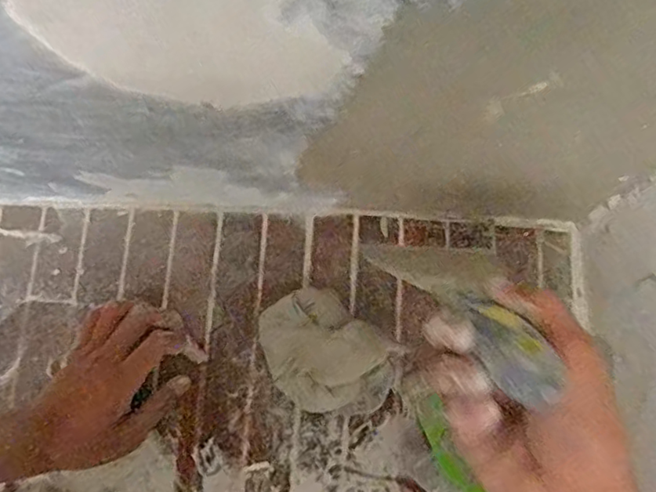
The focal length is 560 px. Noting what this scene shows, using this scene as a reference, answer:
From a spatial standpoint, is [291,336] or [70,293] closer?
[291,336]

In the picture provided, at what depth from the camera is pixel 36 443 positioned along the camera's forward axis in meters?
0.406

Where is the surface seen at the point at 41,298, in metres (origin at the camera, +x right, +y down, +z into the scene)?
(-0.249, 0.046, 0.488)

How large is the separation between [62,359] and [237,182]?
21.6cm

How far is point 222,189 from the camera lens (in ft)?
1.457

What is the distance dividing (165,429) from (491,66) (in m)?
0.370

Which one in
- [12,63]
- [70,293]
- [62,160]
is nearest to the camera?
[12,63]

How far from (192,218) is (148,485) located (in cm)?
22.4

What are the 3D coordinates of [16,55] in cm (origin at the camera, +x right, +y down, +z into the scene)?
(-14.3, -8.7, 25.7)

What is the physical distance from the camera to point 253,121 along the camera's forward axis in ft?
1.057

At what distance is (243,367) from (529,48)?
333 mm

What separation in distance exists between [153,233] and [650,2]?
40.5 centimetres

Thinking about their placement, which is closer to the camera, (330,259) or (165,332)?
(165,332)

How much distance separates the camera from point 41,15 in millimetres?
226

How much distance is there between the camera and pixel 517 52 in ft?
0.810

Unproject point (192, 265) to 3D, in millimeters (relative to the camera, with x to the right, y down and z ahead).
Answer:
(-119, 17, 492)

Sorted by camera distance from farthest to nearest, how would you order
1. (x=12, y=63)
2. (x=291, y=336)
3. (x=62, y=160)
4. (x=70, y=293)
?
(x=70, y=293)
(x=291, y=336)
(x=62, y=160)
(x=12, y=63)

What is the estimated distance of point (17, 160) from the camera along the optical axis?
15.54 inches

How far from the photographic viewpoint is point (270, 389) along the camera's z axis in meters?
0.464

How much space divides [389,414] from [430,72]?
0.293 meters

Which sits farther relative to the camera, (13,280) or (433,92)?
(13,280)

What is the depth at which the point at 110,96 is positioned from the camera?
29.5cm

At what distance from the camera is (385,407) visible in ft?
1.512
